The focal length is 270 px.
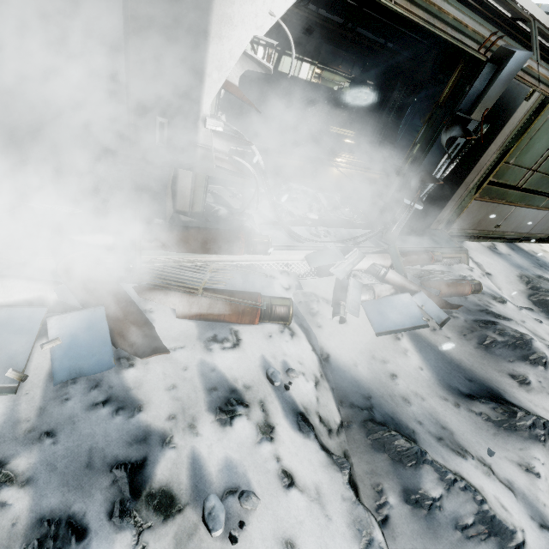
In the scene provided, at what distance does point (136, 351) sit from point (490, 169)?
6.78 m

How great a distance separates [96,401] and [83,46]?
2919 mm

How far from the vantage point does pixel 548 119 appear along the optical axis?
4.84 m

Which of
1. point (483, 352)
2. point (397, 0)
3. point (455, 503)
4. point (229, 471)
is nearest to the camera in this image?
point (229, 471)

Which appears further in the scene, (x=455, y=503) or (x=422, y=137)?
(x=422, y=137)

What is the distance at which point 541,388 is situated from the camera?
3.34 meters

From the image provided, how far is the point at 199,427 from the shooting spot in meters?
1.90

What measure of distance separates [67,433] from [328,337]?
8.31 ft

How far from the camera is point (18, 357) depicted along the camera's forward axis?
2006 mm

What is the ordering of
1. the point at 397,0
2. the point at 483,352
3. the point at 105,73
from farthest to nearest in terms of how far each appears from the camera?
the point at 483,352
the point at 397,0
the point at 105,73

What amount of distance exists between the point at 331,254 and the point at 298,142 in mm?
7665

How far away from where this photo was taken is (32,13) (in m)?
2.16

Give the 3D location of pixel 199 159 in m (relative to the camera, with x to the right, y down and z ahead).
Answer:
(-0.77, -1.17, 2.80)

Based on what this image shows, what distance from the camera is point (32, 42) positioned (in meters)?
2.27

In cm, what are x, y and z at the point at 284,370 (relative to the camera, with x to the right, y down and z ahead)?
(9, 89, 257)

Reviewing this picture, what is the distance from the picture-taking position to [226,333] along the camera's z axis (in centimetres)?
265

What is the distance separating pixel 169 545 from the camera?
1351 millimetres

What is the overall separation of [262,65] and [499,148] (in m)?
5.15

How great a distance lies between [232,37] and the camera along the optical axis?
2.20 meters

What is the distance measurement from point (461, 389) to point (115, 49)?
5006 millimetres

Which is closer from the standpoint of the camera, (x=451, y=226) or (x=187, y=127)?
(x=187, y=127)

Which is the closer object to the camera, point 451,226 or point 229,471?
point 229,471

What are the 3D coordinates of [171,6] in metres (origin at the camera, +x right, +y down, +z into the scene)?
(-0.78, -2.03, 2.07)
